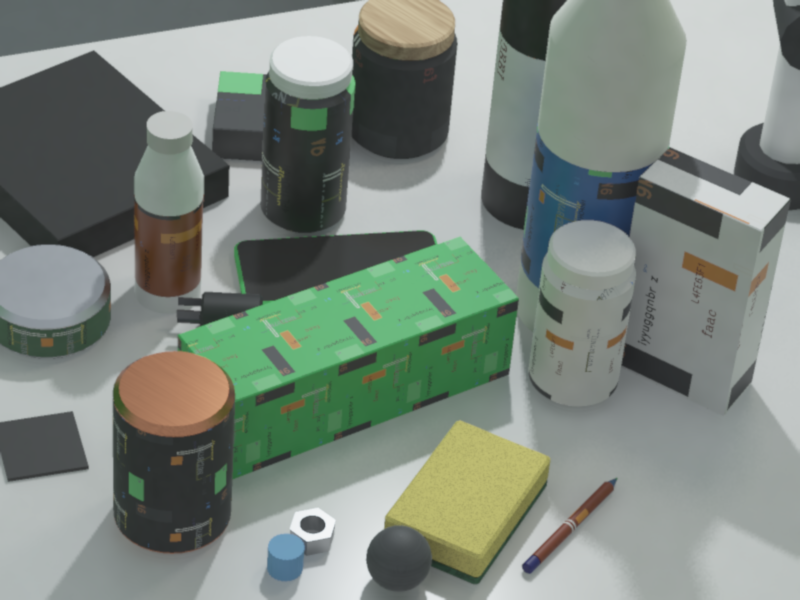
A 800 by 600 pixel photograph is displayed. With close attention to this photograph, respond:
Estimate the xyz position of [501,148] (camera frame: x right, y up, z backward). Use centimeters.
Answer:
(7.2, 10.7, -185.3)

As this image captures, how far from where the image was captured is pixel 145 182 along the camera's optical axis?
5.667 feet

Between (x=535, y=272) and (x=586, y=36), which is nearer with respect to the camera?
(x=586, y=36)

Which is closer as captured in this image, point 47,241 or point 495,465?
point 495,465

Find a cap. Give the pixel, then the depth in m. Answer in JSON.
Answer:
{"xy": [285, 557], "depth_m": 1.601}

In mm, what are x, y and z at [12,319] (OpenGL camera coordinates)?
(-256, -13, -1729)

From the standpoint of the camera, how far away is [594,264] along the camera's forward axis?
167.5cm

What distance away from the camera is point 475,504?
1637 millimetres

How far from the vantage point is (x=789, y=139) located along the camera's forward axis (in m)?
1.895

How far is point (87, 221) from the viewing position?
71.38 inches

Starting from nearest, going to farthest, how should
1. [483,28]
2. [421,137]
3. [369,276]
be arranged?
[369,276], [421,137], [483,28]

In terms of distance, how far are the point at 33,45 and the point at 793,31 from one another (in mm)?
1768

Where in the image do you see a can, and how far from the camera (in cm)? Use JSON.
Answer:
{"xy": [173, 451], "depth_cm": 156.0}

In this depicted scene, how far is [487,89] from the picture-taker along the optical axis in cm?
201.2

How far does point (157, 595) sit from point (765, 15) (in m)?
0.795

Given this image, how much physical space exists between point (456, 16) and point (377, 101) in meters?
0.207

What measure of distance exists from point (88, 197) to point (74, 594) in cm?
34.8

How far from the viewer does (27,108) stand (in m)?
1.905

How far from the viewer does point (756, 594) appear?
1.631 m
